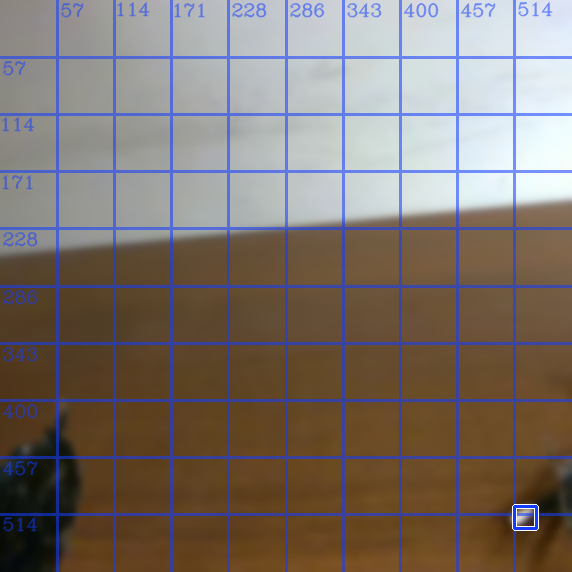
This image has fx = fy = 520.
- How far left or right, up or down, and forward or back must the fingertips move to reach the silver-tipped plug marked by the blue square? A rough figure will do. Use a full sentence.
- The move that takes the tool tip to the silver-tipped plug marked by the blue square, in its own frame, is 10 cm to the right, 15 cm down and 11 cm forward.
